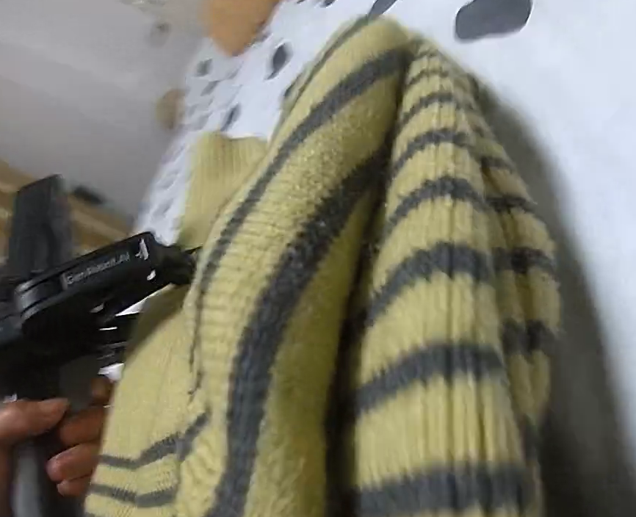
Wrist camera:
Input: From the camera's point of view, which is nearer: the surface at (29, 491) or the surface at (270, 88)?
Output: the surface at (29, 491)
Input: is the surface at (438, 208) closer than 2 inches to the camera
Yes or no?
Output: no
Input: Find the depth of the surface at (123, 15). Give it in inches.
Output: 66.8 inches
Input: how far away is the surface at (4, 343) from the camera in this shot
Give it in inches.
Output: 6.7 inches
Input: From where this photo was taken, how far away is the surface at (627, 145)? Give it in inches.
Output: 3.9 inches
Input: How far from the camera would you say the surface at (135, 259) is? Give it in inches.
Output: 7.2 inches
